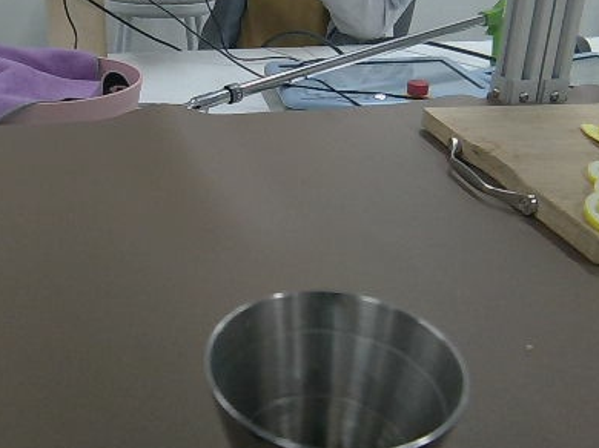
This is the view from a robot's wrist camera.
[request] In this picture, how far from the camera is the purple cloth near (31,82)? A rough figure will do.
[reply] Somewhere near 69 cm.
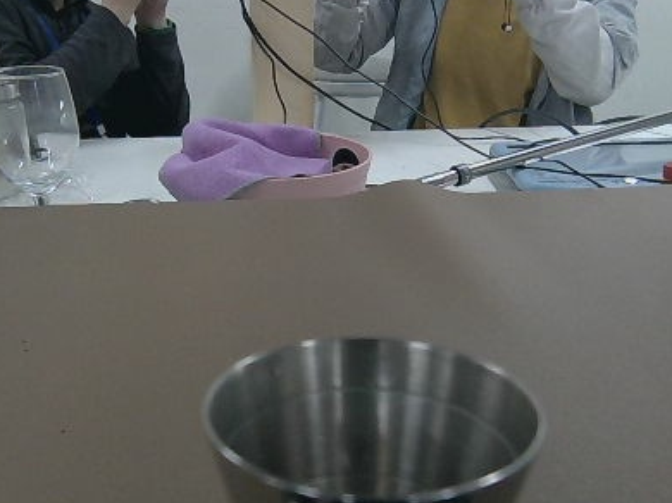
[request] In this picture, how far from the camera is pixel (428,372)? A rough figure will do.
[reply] Somewhere near 20 cm.
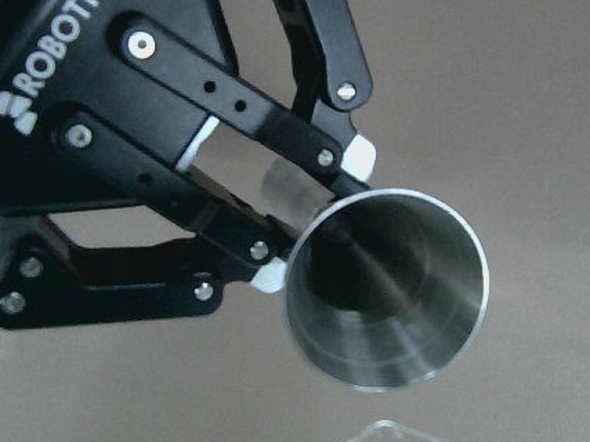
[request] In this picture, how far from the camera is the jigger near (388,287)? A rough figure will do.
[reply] Somewhere near 17 cm.
